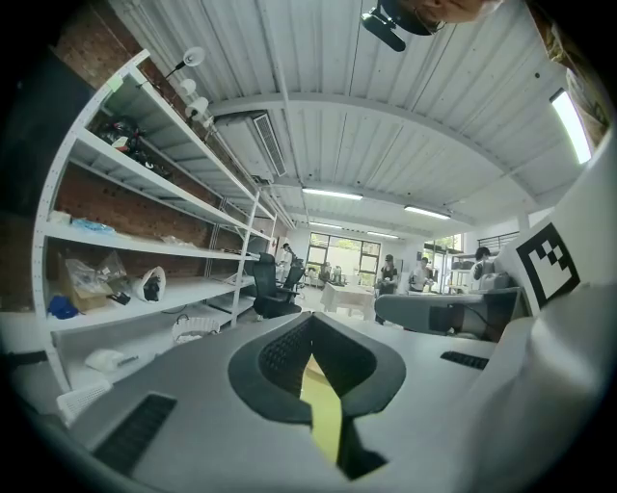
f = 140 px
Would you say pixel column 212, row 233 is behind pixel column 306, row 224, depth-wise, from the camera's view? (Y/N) N
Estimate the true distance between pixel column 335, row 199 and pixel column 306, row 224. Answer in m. 2.39 m
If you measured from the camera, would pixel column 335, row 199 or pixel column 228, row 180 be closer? pixel column 228, row 180
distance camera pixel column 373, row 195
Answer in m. 2.98 m
